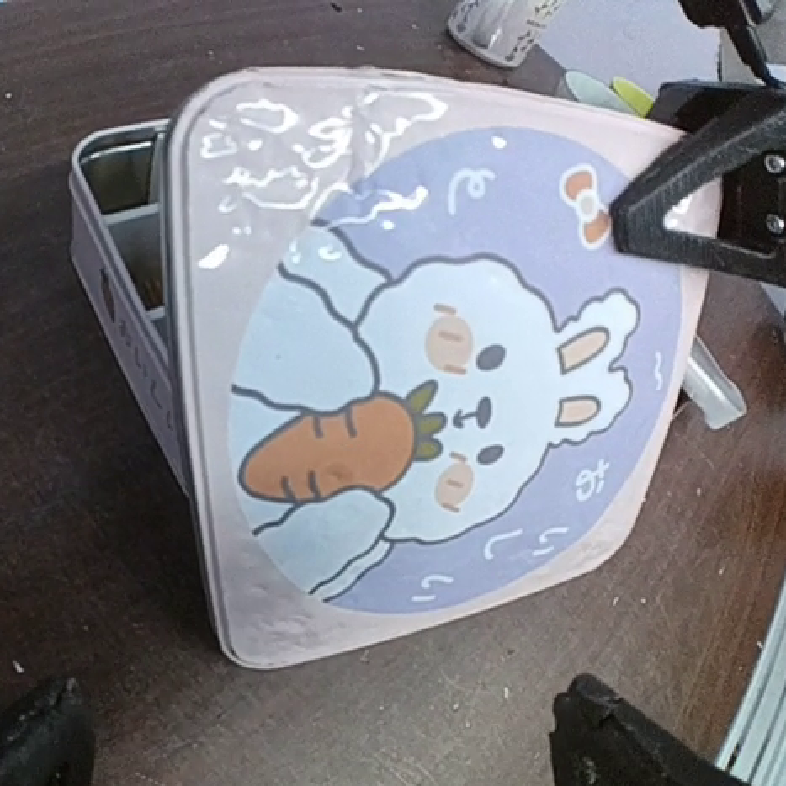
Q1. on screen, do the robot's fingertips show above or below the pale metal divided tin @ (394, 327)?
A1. below

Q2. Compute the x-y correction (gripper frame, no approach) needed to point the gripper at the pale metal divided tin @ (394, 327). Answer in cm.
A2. right by 1.7, up by 5.1

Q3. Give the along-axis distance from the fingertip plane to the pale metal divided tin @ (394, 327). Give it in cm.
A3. 7.1

